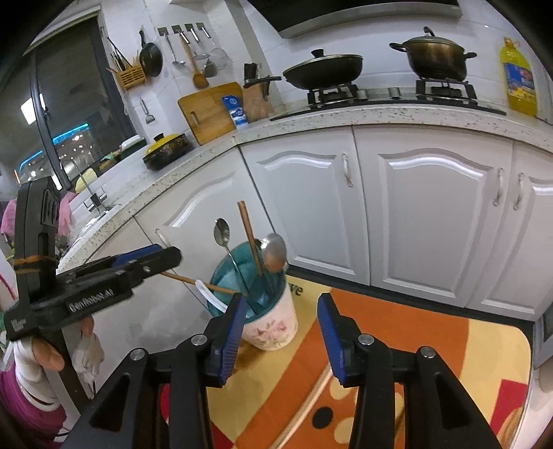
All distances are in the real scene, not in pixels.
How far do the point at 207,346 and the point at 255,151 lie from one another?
0.76m

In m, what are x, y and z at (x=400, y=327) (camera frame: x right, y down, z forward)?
(0.188, 0.125, 0.271)

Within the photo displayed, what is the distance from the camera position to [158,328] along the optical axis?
61.8 cm

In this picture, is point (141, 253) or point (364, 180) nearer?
point (141, 253)

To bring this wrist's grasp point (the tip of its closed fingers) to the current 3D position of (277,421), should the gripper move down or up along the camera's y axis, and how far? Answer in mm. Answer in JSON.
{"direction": "down", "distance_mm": 208}

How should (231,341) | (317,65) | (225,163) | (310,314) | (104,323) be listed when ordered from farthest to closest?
(225,163) → (317,65) → (104,323) → (310,314) → (231,341)

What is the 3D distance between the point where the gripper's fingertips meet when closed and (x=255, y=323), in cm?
13.3

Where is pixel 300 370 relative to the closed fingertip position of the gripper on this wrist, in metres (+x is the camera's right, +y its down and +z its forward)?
(0.032, 0.150, 0.149)

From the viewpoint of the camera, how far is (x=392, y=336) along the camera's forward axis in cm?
26.5

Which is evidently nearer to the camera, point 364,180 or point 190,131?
point 364,180

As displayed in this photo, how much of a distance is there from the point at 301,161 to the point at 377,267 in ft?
1.59

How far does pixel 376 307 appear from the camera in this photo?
0.31 meters

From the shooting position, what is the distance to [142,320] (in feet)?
1.86

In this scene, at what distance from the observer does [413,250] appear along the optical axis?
60.4 centimetres

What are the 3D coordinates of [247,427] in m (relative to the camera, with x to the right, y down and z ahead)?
(-0.044, 0.263, 0.221)

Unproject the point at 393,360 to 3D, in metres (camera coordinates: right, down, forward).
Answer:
(0.043, 0.043, 0.063)

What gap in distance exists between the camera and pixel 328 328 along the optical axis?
9.4 centimetres

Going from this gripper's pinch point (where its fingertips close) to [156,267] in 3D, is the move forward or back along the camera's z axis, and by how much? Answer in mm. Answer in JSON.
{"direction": "forward", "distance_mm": 26}

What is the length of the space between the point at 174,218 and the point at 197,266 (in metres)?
0.19

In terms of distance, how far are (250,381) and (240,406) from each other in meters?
0.05

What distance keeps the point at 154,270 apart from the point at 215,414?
10.36 inches

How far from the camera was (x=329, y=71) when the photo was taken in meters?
0.53

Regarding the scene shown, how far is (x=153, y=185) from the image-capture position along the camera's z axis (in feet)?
1.70

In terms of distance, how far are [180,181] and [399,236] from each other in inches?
28.32

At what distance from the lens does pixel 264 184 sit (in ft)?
2.71

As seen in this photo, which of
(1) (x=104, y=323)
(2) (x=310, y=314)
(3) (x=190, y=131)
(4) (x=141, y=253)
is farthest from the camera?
(3) (x=190, y=131)

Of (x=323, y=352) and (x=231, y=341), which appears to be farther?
(x=323, y=352)
